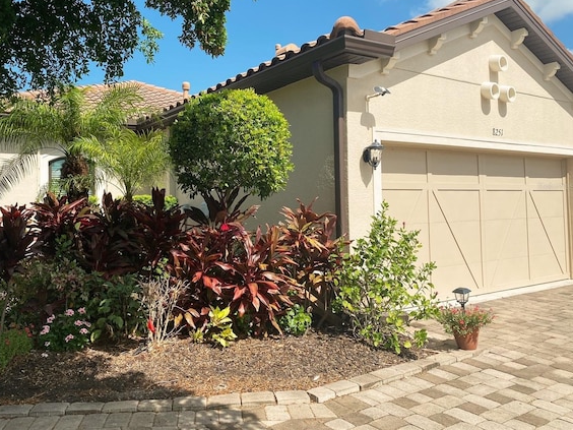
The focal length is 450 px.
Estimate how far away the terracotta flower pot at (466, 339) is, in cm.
520.3
